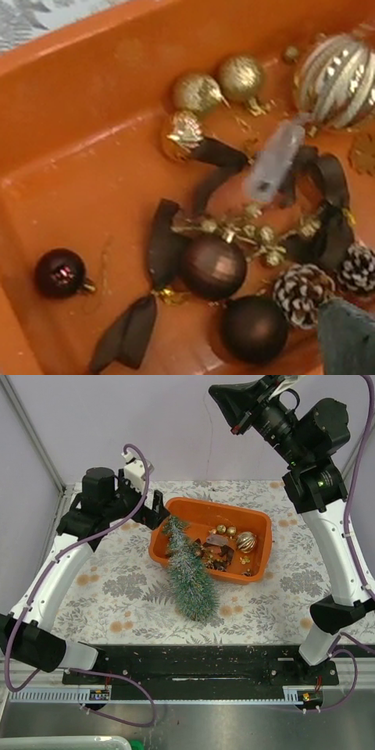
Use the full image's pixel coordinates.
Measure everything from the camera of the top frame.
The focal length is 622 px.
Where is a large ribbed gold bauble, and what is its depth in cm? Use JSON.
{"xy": [342, 79], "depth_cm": 45.4}
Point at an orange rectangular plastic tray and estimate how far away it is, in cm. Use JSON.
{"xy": [43, 59], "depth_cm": 41.1}
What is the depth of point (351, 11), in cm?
49.7
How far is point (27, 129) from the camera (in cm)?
45.7
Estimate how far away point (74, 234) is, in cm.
47.5
